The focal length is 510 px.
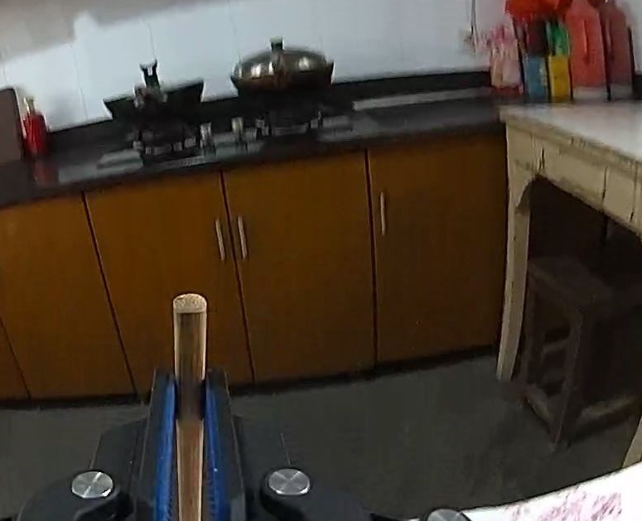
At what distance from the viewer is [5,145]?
1.612 metres

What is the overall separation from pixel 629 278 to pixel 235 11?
58.68 inches

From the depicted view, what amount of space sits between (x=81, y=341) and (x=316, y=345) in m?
0.715

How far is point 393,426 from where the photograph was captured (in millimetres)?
1384

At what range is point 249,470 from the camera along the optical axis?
0.287ft

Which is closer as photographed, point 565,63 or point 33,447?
point 33,447

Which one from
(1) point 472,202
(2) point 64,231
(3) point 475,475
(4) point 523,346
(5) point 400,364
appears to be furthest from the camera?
(5) point 400,364

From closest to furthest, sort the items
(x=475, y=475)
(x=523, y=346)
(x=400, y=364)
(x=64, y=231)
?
1. (x=475, y=475)
2. (x=64, y=231)
3. (x=523, y=346)
4. (x=400, y=364)

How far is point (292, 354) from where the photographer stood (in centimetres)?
152.2

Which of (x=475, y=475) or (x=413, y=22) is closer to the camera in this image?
(x=475, y=475)

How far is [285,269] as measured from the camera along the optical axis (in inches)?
55.39

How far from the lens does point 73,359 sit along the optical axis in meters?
1.437

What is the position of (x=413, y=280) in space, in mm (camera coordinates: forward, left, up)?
(1474, -272, -57)

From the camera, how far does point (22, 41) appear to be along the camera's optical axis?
1.545 m

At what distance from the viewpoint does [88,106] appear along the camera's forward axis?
167.6 cm

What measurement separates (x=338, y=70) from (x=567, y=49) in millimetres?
864

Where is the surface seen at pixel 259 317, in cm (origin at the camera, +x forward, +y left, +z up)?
(145.5, 17.4, -16.3)

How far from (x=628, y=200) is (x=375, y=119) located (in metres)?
0.856

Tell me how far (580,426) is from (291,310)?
35.19 inches

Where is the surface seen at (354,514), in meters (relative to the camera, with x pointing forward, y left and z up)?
(0.075, -0.007, -0.040)

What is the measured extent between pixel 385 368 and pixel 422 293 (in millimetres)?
300

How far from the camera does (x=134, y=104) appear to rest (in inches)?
52.06

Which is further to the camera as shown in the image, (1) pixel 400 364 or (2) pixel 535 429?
(1) pixel 400 364
